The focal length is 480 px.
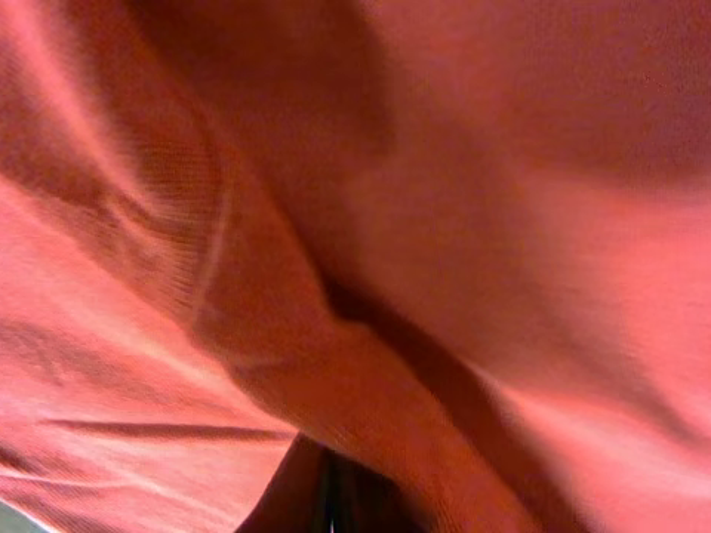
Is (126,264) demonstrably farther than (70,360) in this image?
No

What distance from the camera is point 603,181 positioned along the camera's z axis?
7.2 centimetres

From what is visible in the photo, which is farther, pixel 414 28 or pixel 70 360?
pixel 70 360

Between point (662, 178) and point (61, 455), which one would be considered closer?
point (662, 178)

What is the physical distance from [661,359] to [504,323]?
0.083 feet

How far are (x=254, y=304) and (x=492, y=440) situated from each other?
0.055 metres

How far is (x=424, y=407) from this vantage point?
88mm

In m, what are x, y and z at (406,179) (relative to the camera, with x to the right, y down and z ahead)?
(0.008, -0.014, 0.077)

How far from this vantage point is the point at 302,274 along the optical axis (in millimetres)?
82

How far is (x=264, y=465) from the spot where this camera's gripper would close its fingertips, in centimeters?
2.4

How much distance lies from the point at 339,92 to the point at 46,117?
47 mm

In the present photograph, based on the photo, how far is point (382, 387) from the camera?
0.085 meters

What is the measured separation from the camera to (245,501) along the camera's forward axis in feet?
0.377

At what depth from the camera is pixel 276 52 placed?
7.2 centimetres

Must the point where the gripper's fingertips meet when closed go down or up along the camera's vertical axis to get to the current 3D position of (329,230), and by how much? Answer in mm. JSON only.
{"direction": "up", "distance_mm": 41}

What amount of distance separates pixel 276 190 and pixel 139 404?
61 millimetres

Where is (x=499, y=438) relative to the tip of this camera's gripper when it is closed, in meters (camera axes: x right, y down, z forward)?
(0.033, -0.001, 0.001)

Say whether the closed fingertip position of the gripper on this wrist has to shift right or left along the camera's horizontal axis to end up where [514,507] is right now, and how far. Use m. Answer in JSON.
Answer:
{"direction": "right", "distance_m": 0.037}

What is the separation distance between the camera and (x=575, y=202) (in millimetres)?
74

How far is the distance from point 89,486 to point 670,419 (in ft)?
0.431

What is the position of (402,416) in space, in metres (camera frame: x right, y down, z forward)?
(0.008, 0.026, 0.083)

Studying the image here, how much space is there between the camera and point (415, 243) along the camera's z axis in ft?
0.268

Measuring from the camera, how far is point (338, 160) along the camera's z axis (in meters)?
0.077

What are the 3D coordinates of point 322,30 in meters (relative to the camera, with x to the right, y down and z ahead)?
(-0.005, -0.034, 0.069)

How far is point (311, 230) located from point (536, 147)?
0.038m
